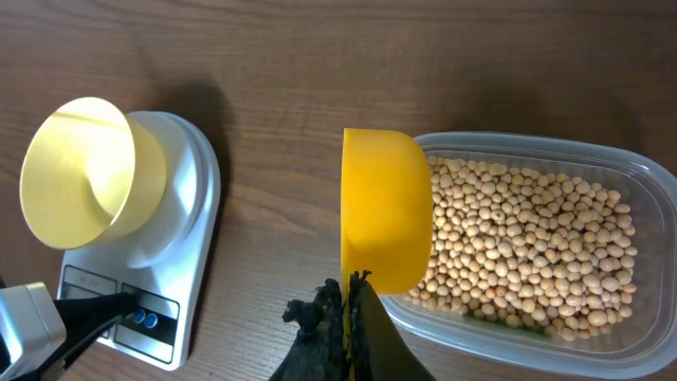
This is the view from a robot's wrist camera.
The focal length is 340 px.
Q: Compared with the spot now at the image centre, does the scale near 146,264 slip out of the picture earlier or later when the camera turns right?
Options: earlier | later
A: earlier
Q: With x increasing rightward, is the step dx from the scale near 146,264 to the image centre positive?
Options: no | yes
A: yes
